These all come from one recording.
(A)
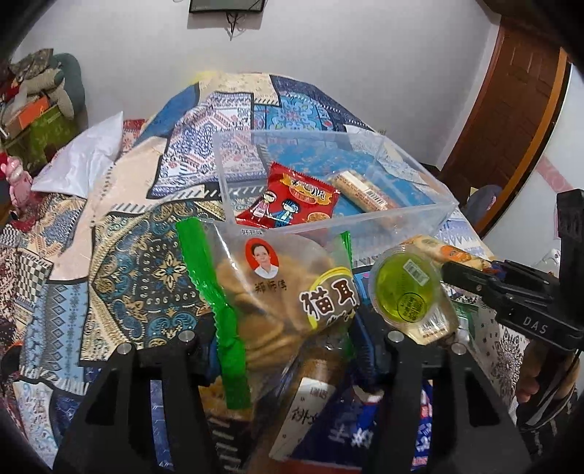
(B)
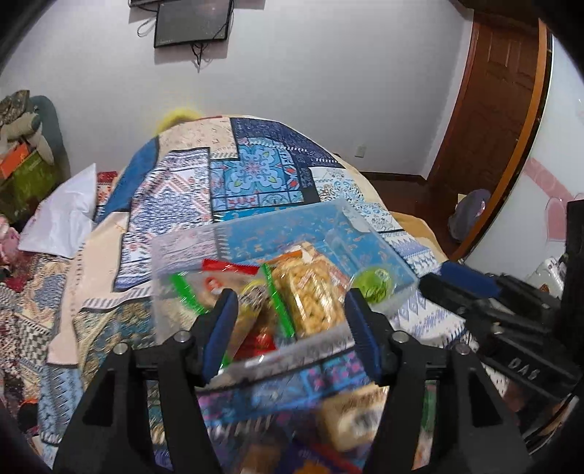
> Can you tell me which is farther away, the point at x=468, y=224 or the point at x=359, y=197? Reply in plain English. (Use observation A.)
The point at x=468, y=224 lies farther out.
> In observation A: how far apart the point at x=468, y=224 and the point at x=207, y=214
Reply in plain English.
Around 438 millimetres.
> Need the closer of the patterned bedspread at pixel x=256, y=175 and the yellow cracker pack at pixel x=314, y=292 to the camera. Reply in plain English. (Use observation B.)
the yellow cracker pack
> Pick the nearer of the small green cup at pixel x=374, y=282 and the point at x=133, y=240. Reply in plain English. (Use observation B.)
The small green cup at pixel x=374, y=282 is nearer the lens.
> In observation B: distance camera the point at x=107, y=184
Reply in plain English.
About 592 millimetres.
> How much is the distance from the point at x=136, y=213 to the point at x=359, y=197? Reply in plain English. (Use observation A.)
About 276 millimetres, straight-line.
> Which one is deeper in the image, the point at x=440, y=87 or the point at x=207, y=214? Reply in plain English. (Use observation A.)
The farther one is the point at x=440, y=87.
